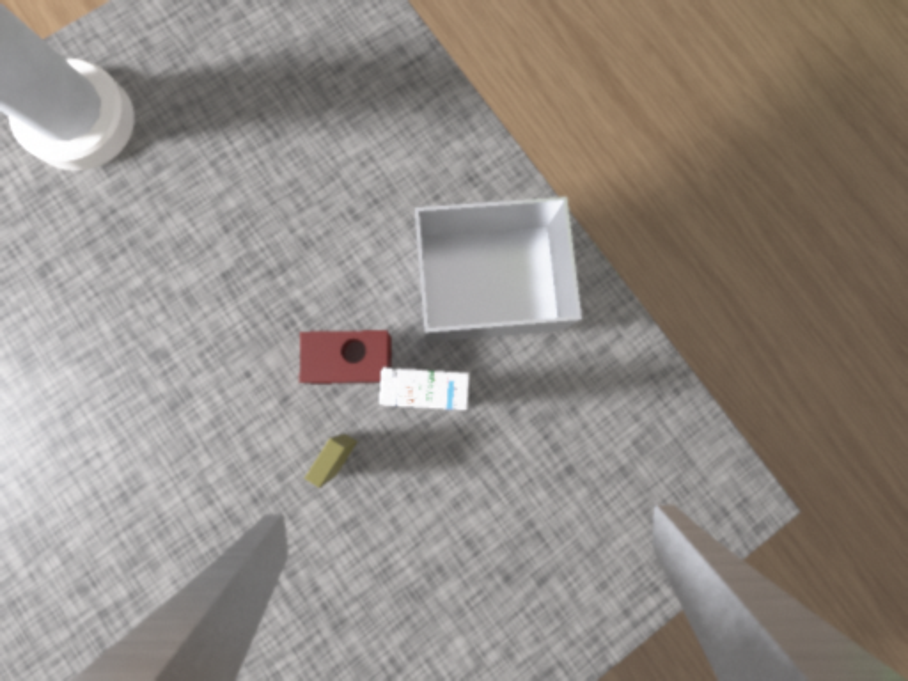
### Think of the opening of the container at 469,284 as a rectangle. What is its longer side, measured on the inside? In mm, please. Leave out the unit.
109

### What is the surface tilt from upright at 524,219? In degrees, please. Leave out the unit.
0

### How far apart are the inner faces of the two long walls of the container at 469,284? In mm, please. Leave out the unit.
88

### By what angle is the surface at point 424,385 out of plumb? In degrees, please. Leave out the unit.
90

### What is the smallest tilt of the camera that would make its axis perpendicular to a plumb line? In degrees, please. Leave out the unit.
83

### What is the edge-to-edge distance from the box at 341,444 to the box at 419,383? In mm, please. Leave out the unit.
45

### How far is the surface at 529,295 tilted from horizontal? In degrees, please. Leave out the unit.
0

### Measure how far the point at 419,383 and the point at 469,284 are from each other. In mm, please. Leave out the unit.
169

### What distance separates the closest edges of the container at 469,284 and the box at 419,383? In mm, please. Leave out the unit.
33

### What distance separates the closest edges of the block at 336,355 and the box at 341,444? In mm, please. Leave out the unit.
39

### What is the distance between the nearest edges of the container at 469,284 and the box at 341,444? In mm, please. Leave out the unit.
98

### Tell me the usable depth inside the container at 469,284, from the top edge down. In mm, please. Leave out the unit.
56

